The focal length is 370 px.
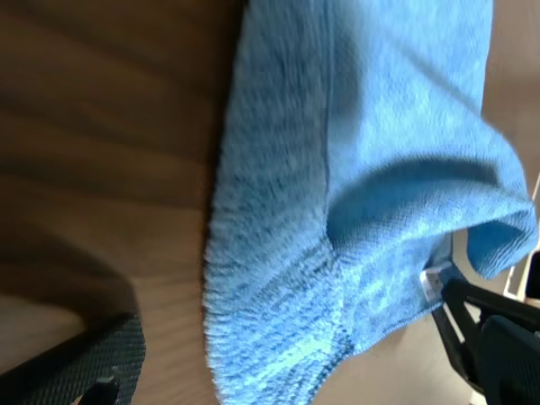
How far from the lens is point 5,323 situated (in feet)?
0.275

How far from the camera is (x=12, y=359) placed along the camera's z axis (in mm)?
87

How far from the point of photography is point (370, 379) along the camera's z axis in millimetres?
251

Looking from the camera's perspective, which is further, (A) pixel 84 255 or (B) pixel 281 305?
(B) pixel 281 305

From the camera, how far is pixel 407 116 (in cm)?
15.2

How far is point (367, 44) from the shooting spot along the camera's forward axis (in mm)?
127

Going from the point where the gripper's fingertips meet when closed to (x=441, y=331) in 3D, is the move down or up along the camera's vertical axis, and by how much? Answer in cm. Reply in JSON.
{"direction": "down", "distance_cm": 6.6}

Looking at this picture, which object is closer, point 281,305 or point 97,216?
point 97,216

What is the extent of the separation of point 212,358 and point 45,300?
0.180 ft

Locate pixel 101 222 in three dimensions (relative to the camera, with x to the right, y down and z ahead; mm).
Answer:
(-40, 5, 92)

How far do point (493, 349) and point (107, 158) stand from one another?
0.337 feet

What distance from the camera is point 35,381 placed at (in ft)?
0.214

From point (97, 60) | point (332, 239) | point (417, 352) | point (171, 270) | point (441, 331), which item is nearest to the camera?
point (97, 60)

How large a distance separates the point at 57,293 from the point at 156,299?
0.027 meters

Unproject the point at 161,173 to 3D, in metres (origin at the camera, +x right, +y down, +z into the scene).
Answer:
(-0.028, -0.008, 0.100)

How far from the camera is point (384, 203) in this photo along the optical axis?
6.15 inches

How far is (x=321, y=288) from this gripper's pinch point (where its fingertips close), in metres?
0.038

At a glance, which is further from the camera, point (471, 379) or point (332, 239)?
point (471, 379)

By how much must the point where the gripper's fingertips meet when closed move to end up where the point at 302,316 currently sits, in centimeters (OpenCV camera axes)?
(0.3, 0.7, 3.5)

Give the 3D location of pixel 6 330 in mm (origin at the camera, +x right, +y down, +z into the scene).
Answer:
(-57, 28, 84)

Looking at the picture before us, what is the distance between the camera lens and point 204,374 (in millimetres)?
131

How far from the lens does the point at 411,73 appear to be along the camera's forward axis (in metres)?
0.144

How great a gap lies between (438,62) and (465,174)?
0.062 metres

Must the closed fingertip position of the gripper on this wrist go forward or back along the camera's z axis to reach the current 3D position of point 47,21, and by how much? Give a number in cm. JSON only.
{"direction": "back", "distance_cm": 2.0}

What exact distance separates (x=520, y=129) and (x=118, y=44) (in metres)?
0.458

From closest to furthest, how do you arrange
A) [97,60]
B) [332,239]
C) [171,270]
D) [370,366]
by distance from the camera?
[97,60], [171,270], [332,239], [370,366]
